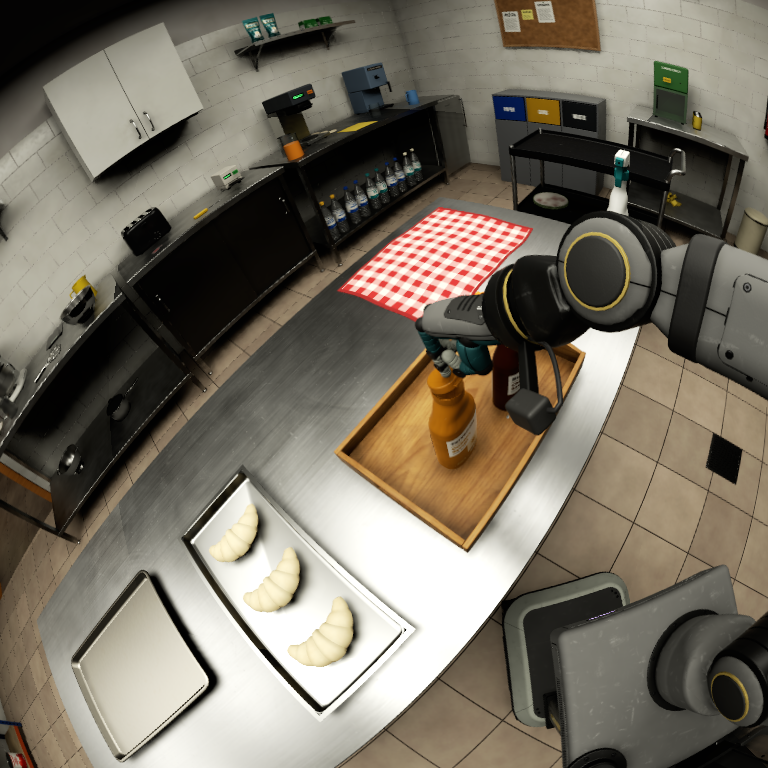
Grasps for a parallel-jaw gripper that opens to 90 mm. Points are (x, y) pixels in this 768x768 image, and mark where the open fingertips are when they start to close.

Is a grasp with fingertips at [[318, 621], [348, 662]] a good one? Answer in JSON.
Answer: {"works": true}

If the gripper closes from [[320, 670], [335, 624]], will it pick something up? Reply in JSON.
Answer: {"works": false, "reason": "finger_hits_object"}

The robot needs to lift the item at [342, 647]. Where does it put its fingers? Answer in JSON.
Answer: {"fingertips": [[313, 625], [350, 661]]}

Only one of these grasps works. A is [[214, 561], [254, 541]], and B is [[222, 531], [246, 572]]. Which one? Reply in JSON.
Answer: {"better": "B", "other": "finger_hits_object"}

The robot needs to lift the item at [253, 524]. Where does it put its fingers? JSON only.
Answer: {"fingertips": [[231, 524], [255, 562]]}

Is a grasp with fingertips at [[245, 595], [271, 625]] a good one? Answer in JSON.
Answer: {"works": false, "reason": "slips"}

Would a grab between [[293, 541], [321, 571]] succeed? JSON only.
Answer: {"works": false, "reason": "misses"}

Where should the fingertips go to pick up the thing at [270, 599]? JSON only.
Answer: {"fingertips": [[266, 571], [294, 613]]}

